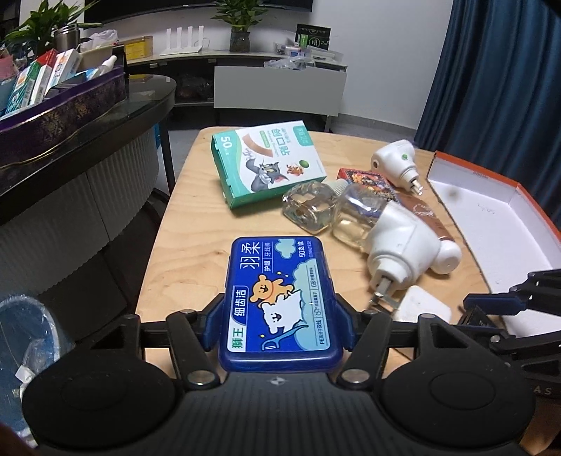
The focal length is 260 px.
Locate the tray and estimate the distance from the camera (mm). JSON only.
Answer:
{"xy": [490, 217], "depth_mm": 298}

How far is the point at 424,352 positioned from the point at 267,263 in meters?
0.088

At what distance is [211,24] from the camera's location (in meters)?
1.112

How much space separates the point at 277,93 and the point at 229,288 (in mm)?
1184

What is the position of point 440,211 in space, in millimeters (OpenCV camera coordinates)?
(206, -36, 287)

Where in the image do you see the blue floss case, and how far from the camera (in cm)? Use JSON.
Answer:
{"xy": [278, 298], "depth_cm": 11.9}

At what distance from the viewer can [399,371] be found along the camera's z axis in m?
0.057

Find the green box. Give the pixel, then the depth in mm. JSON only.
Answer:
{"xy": [268, 163], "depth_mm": 218}

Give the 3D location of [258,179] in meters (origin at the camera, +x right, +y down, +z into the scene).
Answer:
(-0.017, -0.049, 0.212)

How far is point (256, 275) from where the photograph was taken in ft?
0.422

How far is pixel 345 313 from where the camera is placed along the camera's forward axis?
10.9cm

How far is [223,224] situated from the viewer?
8.77 inches

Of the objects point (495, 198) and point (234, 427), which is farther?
point (495, 198)

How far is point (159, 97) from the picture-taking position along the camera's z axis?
1.095ft

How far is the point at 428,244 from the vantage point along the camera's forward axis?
0.163 metres

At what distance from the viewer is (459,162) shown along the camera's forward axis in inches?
12.62

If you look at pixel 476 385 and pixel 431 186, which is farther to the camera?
pixel 431 186

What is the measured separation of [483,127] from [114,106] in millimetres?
1657

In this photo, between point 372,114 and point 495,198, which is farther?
point 372,114

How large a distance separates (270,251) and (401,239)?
0.090 metres
